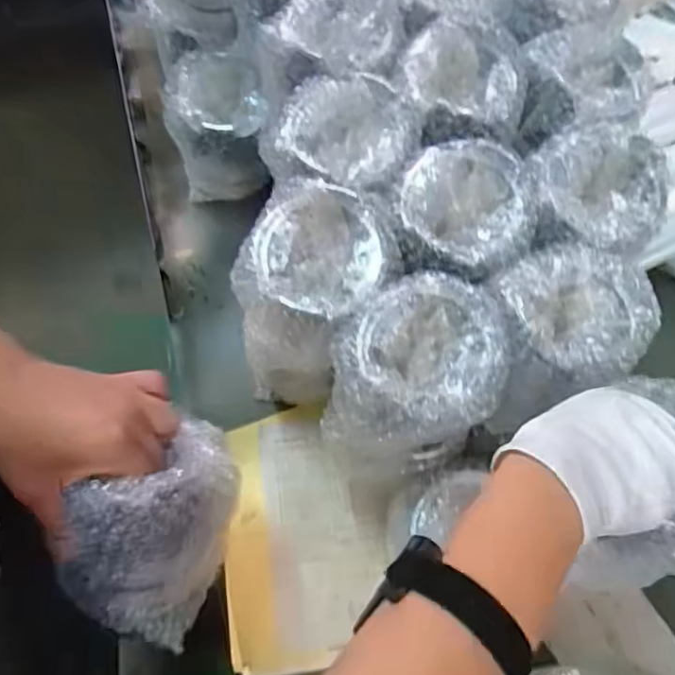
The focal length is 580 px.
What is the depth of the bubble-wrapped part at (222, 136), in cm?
64.4
